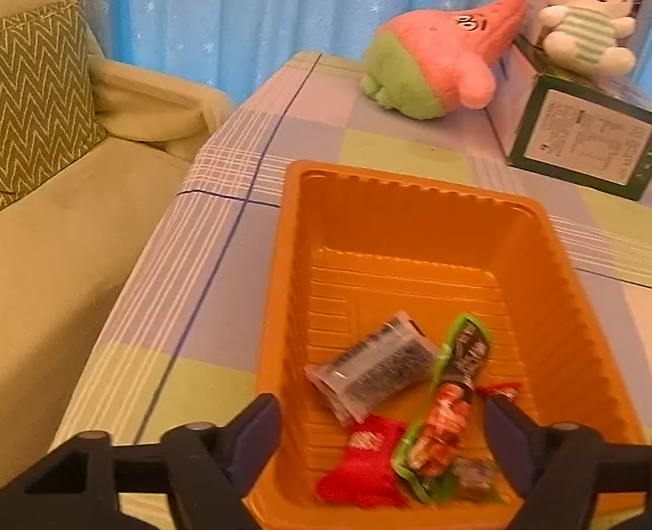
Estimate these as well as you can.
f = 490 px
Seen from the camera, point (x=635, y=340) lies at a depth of 374 millimeters.
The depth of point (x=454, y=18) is 586 millimeters.
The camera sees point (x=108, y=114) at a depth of 1117 millimeters.
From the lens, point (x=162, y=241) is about 386 millimeters away.
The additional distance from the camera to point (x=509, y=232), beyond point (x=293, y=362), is 124 millimeters.
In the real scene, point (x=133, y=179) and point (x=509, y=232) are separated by 862 millimeters, point to point.
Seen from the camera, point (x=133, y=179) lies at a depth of 1012 millimeters.
